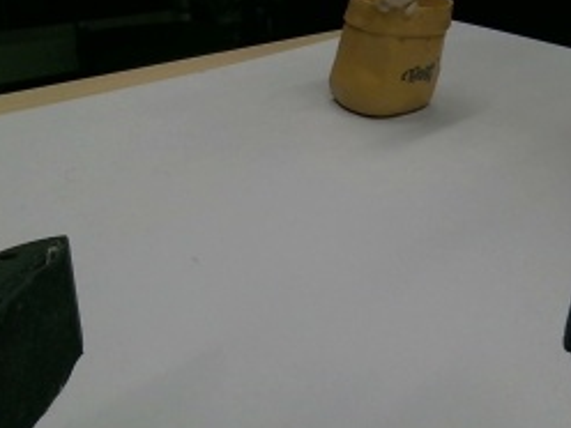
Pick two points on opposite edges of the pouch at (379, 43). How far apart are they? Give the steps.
Real span ≈ 7.4 cm
Edges: (342, 35), (440, 58)
Span in the image = √((440 − 342)² + (58 − 35)²) = 101 px
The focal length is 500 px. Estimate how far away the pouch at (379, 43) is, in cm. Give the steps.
Depth = focal length × real span ÷ span in the image = 500 × 7.4 ÷ 101 = 36.6 cm
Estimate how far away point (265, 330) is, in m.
0.201
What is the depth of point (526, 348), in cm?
19.8
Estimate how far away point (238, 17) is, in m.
1.601
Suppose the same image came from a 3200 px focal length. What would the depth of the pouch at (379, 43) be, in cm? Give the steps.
Depth = focal length × real span ÷ span in the image = 3200 × 7.4 ÷ 101 = 234.5 cm
